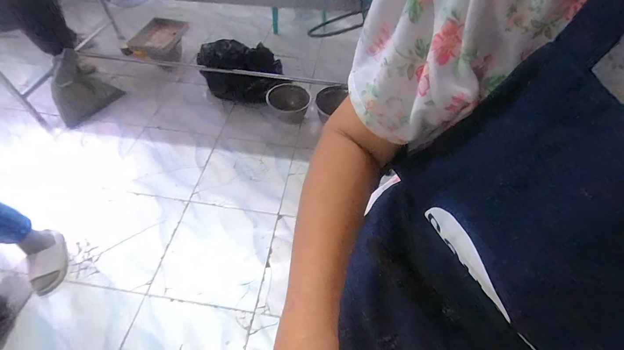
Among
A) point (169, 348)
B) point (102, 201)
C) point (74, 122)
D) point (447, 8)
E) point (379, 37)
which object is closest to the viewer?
point (447, 8)

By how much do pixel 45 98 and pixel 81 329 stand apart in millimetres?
1338

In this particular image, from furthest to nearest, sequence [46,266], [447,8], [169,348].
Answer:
1. [46,266]
2. [169,348]
3. [447,8]

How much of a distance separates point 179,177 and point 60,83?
841mm

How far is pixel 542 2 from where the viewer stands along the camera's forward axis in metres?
0.145

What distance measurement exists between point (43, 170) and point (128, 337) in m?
1.114

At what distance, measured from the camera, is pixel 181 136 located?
62.14 inches

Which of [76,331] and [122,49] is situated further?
[122,49]

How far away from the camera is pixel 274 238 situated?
1250mm

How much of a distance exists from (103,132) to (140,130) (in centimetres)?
21.5

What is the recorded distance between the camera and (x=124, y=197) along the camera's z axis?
1.340 m

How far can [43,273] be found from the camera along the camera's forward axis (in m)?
1.104

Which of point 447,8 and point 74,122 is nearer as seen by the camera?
point 447,8

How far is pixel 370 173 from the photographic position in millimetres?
266

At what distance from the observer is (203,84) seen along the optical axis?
5.843 ft

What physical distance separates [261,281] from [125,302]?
0.488 metres

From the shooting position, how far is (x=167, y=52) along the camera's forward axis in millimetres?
1969

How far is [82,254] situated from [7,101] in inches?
48.18

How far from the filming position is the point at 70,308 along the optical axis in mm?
1061

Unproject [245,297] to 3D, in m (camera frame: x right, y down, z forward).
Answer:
(-0.245, 0.450, 1.108)

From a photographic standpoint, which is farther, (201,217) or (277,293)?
(201,217)

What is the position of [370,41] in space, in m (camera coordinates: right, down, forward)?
(0.045, -0.103, 0.232)

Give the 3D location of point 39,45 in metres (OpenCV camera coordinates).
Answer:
(-1.833, -0.874, 2.030)
